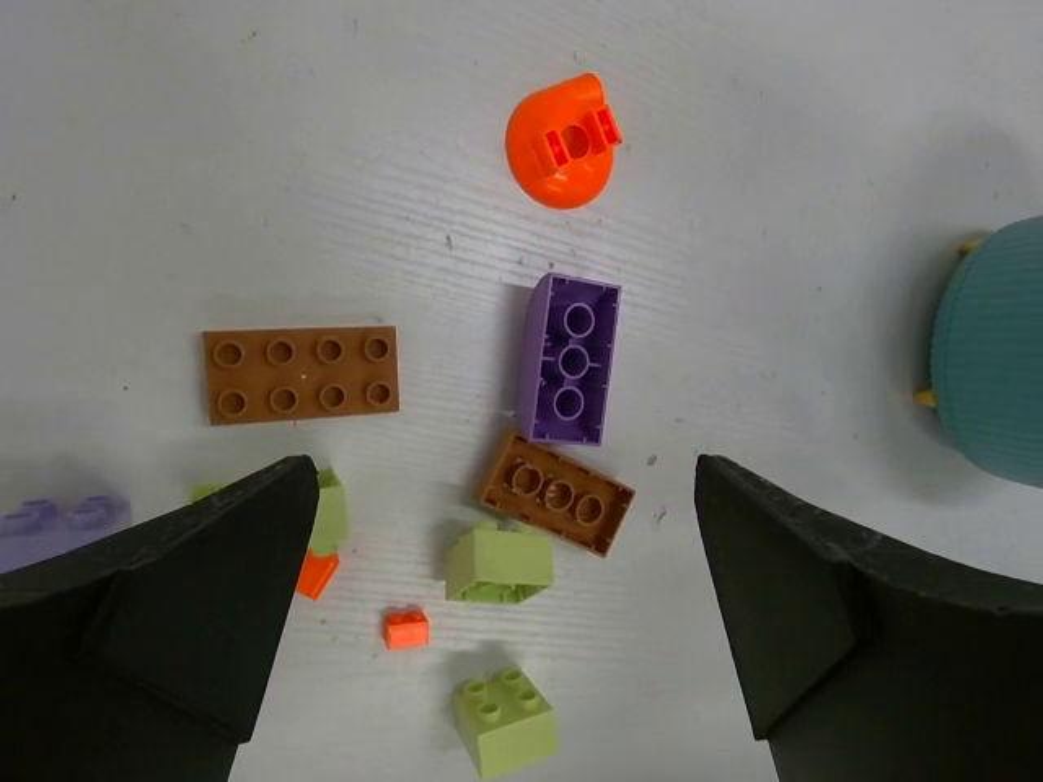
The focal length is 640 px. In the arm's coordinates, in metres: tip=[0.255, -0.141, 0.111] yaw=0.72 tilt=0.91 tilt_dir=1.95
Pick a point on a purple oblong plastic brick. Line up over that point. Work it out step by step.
Purple oblong plastic brick: pixel (574, 313)
Where the gripper would land: (405, 430)
Error right in the picture ~ 0.064 m
Error up in the picture ~ 0.044 m
Picture right, in the arm's axes = (cos(yaw), sin(yaw)) = (cos(0.72), sin(0.72)) = (0.752, 0.659)
Picture up, in the arm's axes = (-sin(yaw), cos(yaw)) = (-0.659, 0.752)
Move = error right * picture right + error up * picture up = 0.064 * (0.752, 0.659) + 0.044 * (-0.659, 0.752) = (0.019, 0.075) m
Goal = tip + move = (0.255, -0.141) + (0.019, 0.075) = (0.274, -0.066) m
Length of the move = sqrt(0.019**2 + 0.075**2) = 0.077 m
Lined up before moving (within 0.02 m)? 0.077 >= 0.02, so no
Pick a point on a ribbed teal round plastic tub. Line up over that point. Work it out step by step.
Ribbed teal round plastic tub: pixel (986, 342)
Where the gripper would land: (405, 430)
Error right in the picture ~ 0.263 m
Error up in the picture ~ 0.033 m
Picture right, in the arm's axes = (cos(yaw), sin(yaw)) = (cos(0.72), sin(0.72)) = (0.752, 0.659)
Picture up, in the arm's axes = (-sin(yaw), cos(yaw)) = (-0.659, 0.752)
Move = error right * picture right + error up * picture up = 0.263 * (0.752, 0.659) + 0.033 * (-0.659, 0.752) = (0.176, 0.198) m
Goal = tip + move = (0.255, -0.141) + (0.176, 0.198) = (0.431, 0.057) m
Length of the move = sqrt(0.176**2 + 0.198**2) = 0.265 m
Lined up before moving (within 0.02 m)? 0.265 >= 0.02, so no
